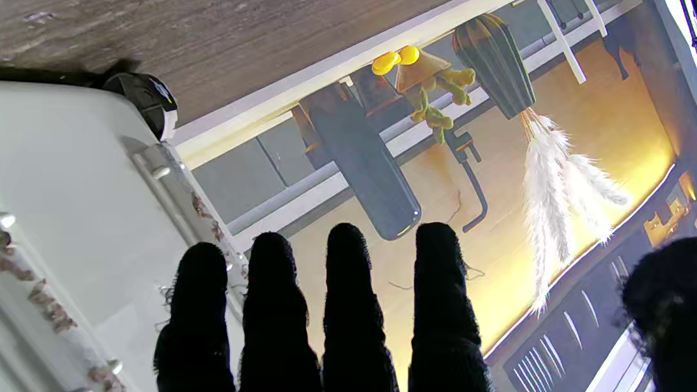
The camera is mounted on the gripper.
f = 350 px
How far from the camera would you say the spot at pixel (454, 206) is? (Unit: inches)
23.3 inches
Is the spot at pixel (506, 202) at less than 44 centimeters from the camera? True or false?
false
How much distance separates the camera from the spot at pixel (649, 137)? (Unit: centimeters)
73.4 centimeters
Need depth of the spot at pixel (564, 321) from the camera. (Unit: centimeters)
62.6 centimeters
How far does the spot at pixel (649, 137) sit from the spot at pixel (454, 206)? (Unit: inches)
18.4 inches
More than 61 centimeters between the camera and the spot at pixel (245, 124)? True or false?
false
